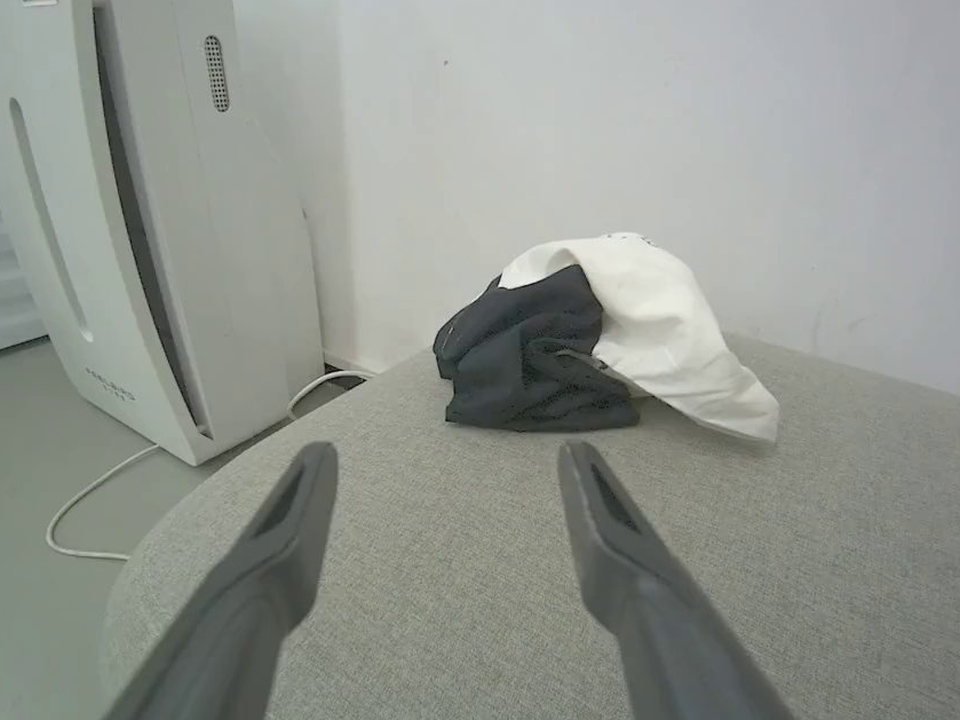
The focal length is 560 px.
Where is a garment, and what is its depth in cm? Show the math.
Pixel: (514, 343)
Edges: (518, 288), (544, 431)
Apparent span = √((544 − 518)² + (431 − 288)²) = 145 px
True span ≈ 9.2 cm
Distance from the camera = focal length × true span / apparent span = 560 × 9.2 / 145 = 35.5 cm
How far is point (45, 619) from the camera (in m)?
0.69
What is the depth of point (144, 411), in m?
0.93
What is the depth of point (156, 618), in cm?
29.0
